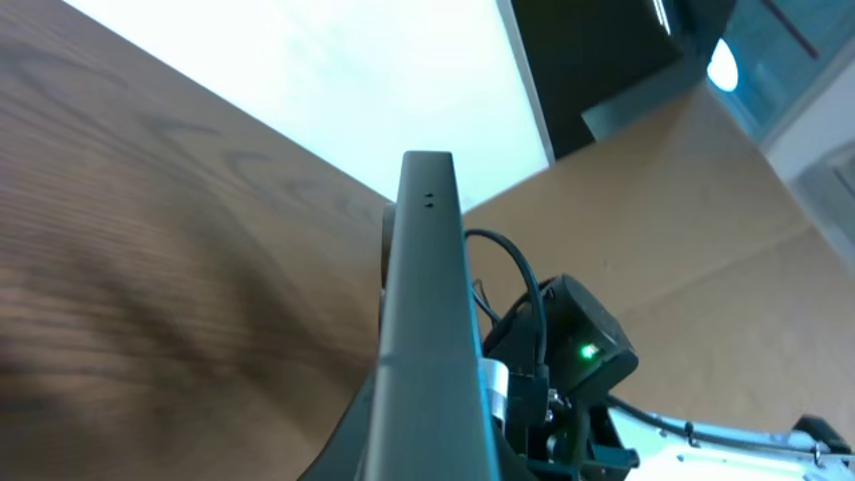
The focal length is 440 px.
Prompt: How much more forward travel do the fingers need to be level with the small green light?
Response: About 12cm

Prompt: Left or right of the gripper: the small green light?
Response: Right

